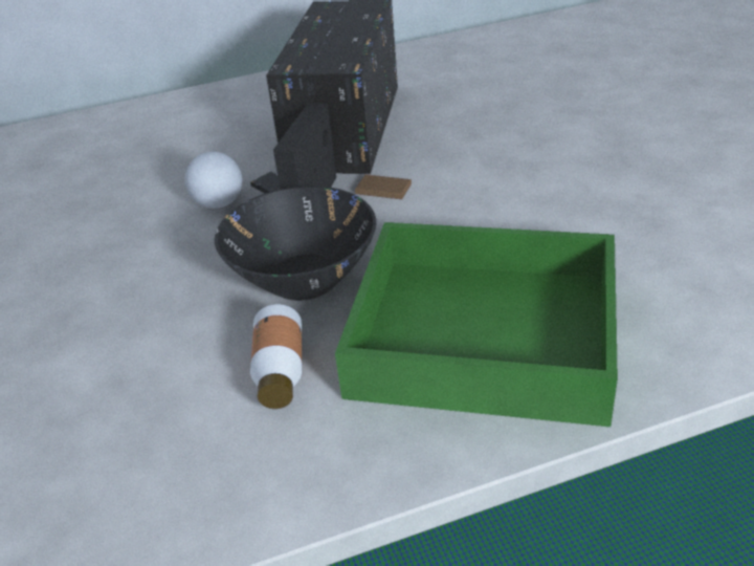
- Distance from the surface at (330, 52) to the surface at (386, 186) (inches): 7 inches
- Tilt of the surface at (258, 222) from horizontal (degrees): 57 degrees
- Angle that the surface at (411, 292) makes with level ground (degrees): 0 degrees
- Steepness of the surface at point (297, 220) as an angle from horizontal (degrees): 54 degrees
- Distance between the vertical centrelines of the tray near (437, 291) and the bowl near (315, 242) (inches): 8 inches
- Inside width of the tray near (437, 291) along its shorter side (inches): 7 inches
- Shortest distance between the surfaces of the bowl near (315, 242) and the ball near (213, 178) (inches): 4 inches
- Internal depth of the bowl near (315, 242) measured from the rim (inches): 2 inches
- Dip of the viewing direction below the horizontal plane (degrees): 37 degrees
